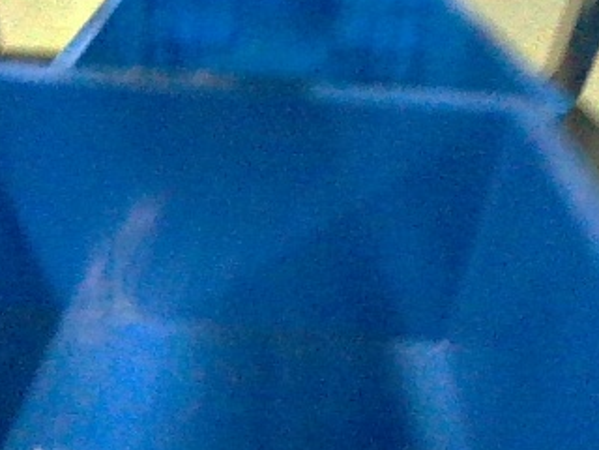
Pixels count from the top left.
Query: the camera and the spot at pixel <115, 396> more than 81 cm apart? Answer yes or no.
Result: No
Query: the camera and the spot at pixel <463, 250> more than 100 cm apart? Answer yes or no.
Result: No
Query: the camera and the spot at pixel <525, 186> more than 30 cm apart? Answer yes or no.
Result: Yes
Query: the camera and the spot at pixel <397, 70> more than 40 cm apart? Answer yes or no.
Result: Yes
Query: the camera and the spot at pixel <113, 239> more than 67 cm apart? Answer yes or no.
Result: No
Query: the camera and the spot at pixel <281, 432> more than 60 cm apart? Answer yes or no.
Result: No
